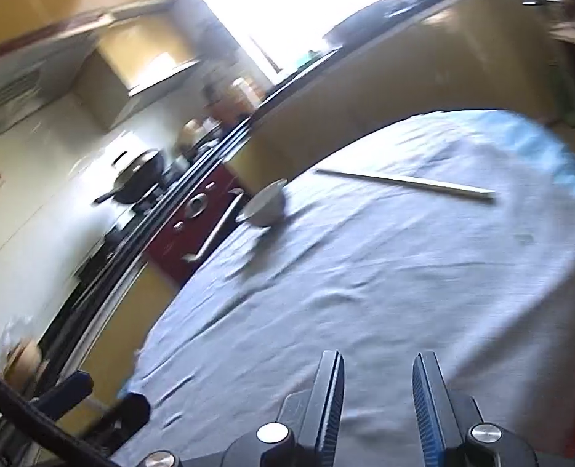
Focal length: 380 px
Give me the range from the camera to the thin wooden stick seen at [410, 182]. The thin wooden stick seen at [410, 182] appears at a camera distance of 49.7 cm.
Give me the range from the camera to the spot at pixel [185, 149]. The spot at pixel [185, 149] appears at a camera distance of 208.1 cm.
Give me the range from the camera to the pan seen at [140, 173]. The pan seen at [140, 173] appears at a camera distance of 144.0 cm.
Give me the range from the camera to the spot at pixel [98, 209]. The spot at pixel [98, 209] appears at a camera distance of 159.1 cm.
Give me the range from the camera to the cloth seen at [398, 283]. The cloth seen at [398, 283] appears at a camera distance of 35.9 cm.
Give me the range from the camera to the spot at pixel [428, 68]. The spot at pixel [428, 68] appears at a camera distance of 138.1 cm.
